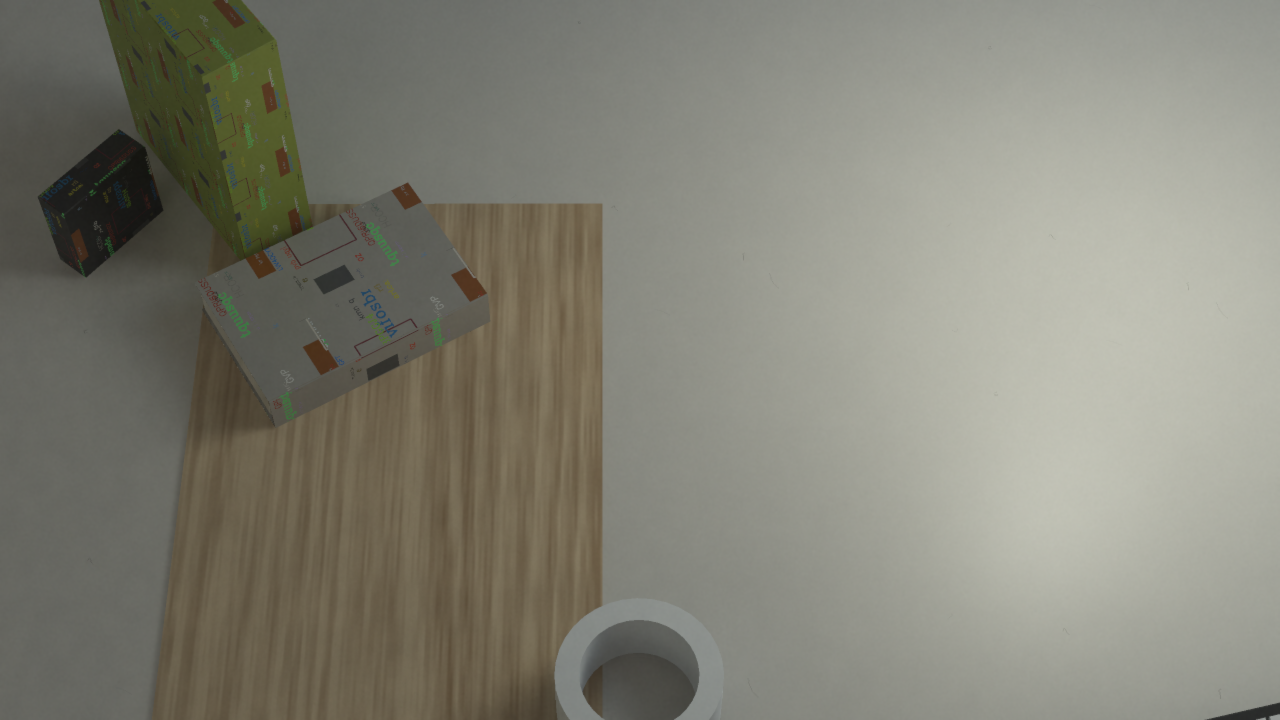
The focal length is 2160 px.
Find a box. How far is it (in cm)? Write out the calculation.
Pixel: (101, 203)
Opposite edges: (55, 243), (148, 161)
Apparent size = √((148 - 55)² + (243 - 161)²) = 124 px
Actual size ≈ 8.9 cm
Depth = focal length × actual size / apparent size = 2160 × 8.9 / 124 = 155.0 cm
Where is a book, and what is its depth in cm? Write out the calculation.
Pixel: (343, 303)
Opposite edges: (231, 356), (454, 247)
Apparent size = √((454 - 231)² + (356 - 247)²) = 248 px
Actual size ≈ 17.8 cm
Depth = focal length × actual size / apparent size = 2160 × 17.8 / 248 = 155.0 cm
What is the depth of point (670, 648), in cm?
140.6
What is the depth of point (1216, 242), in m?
1.618
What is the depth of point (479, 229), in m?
1.617
